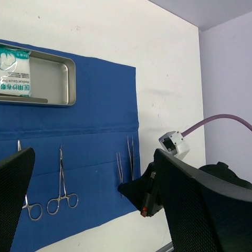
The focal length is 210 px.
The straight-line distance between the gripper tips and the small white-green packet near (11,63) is 24.3cm.
